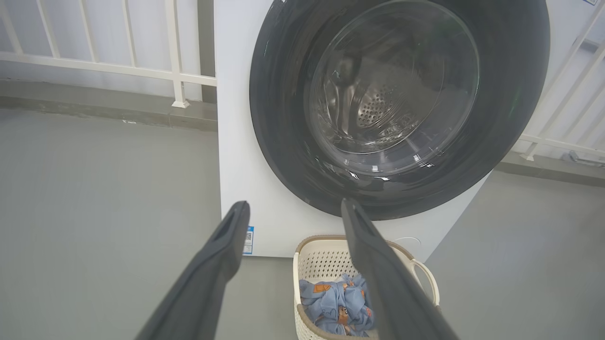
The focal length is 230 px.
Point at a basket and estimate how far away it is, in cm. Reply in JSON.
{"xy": [322, 262], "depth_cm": 57.6}
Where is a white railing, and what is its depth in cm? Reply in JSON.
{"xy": [175, 76], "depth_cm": 105.7}
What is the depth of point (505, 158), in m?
1.399
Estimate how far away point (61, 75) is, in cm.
107.9
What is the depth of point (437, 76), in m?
0.413
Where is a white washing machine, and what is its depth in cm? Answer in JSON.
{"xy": [379, 93], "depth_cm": 44.7}
